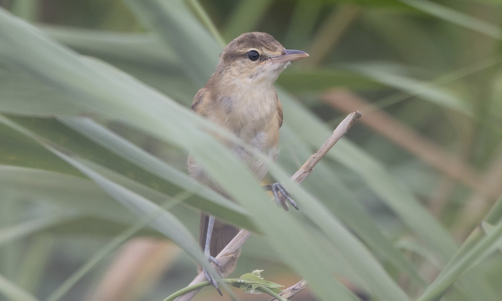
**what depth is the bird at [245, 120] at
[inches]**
14 inches.

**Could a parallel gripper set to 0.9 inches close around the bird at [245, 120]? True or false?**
False.

